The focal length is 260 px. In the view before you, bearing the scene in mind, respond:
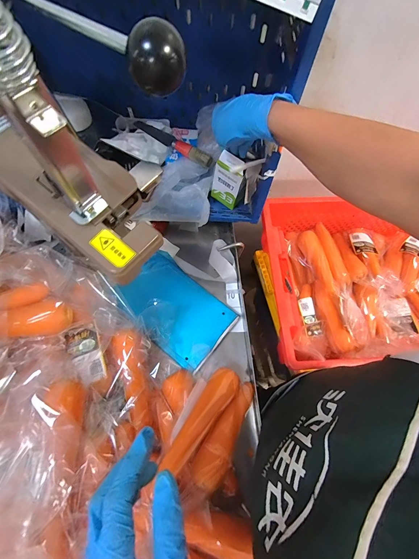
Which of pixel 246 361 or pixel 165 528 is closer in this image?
pixel 165 528

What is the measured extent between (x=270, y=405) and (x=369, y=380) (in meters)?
0.27

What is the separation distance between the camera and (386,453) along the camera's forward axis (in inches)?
7.44

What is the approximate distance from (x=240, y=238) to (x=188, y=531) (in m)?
1.05

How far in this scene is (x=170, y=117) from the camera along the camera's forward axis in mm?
579

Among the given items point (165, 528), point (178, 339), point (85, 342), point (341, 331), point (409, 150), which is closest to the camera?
point (165, 528)

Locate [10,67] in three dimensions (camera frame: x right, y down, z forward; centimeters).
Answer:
(-10.5, -11.2, 13.9)

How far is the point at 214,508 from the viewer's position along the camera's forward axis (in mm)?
376

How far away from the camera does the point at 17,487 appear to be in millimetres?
287

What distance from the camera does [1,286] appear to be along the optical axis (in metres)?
0.39

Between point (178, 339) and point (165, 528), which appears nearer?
point (165, 528)

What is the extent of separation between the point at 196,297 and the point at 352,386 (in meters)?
0.31

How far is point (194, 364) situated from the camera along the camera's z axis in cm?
47.6

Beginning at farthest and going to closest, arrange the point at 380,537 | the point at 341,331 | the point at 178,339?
1. the point at 341,331
2. the point at 178,339
3. the point at 380,537

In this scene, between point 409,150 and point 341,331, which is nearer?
point 409,150

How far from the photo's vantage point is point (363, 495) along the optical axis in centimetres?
18.6

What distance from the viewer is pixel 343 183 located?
29.6 cm

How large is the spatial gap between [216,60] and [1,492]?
70.1cm

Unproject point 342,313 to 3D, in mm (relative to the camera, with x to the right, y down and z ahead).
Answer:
(315, 81, 623)

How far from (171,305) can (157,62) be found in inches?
15.54

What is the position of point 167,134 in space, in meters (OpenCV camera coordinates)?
(-0.090, -0.312, 0.567)

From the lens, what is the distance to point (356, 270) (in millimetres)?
661

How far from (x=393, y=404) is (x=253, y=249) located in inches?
42.67
